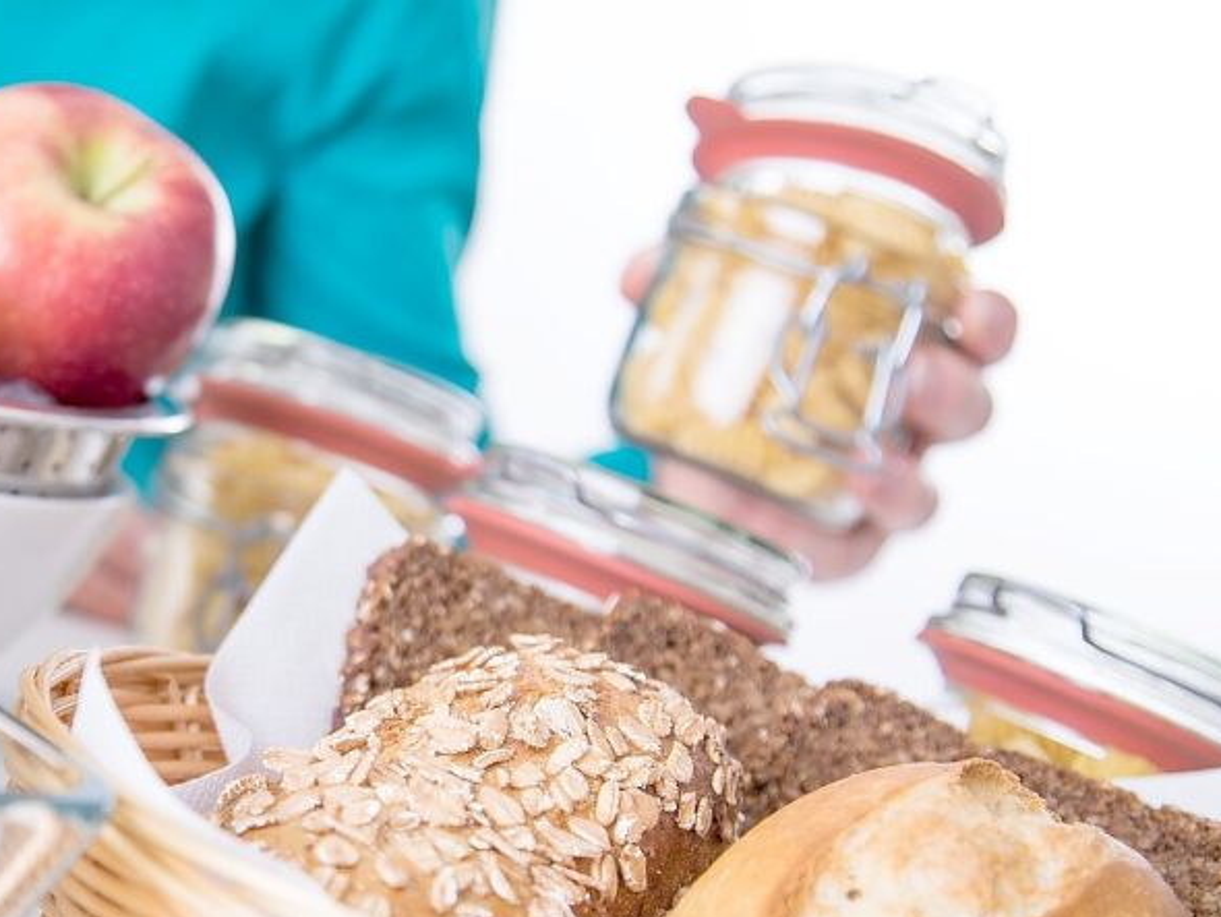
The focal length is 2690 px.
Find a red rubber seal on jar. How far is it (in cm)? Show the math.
Pixel: (590, 568)
Opposite edges: (445, 506), (785, 634)
Apparent size = √((785 − 445)² + (634 − 506)²) = 363 px
Physical size ≈ 9.7 cm
Distance = focal length × physical size ÷ apparent size = 2690 × 9.7 ÷ 363 = 71.9 cm
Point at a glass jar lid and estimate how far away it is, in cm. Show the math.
Pixel: (626, 539)
Opposite edges: (464, 489), (787, 597)
Apparent size = √((787 − 464)² + (597 − 489)²) = 341 px
Physical size ≈ 9.2 cm
Distance = focal length × physical size ÷ apparent size = 2690 × 9.2 ÷ 341 = 72.6 cm
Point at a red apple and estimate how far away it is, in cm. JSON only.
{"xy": [69, 241], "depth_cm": 69.4}
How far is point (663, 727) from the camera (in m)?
0.587
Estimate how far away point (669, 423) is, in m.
0.807
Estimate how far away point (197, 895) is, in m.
0.494
